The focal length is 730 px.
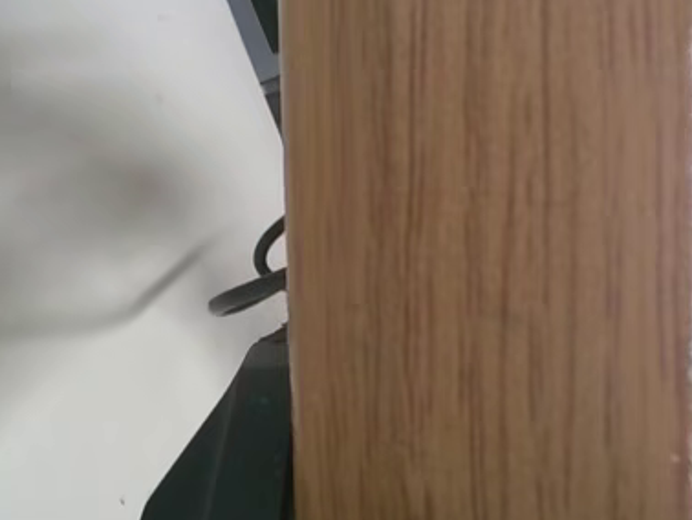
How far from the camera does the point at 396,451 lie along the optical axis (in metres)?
0.058

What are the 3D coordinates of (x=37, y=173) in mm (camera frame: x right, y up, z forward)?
(-123, 35, 291)

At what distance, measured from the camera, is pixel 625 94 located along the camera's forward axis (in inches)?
2.33

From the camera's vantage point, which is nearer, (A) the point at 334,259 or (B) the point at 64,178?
(A) the point at 334,259

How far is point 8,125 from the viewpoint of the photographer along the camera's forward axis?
0.935ft

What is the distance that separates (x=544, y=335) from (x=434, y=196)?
0.014 meters

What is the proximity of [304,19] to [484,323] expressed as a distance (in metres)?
0.030

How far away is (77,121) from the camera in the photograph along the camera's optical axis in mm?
332

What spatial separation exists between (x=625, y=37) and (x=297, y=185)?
30 mm

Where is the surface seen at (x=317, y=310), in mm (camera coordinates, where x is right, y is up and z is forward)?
(-2, -4, 60)

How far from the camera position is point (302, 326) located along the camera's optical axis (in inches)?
2.39

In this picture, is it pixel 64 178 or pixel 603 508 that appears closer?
pixel 603 508

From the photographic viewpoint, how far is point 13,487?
221mm

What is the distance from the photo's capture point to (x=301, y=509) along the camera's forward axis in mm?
60

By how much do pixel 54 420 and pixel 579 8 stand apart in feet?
0.774

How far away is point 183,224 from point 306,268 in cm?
34.0

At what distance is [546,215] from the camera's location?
0.058 m

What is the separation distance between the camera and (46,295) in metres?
0.269

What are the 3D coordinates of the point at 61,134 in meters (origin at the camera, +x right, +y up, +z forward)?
(-0.123, 0.054, 0.317)

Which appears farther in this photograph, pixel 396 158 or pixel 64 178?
pixel 64 178

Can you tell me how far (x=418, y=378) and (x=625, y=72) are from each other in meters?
0.031
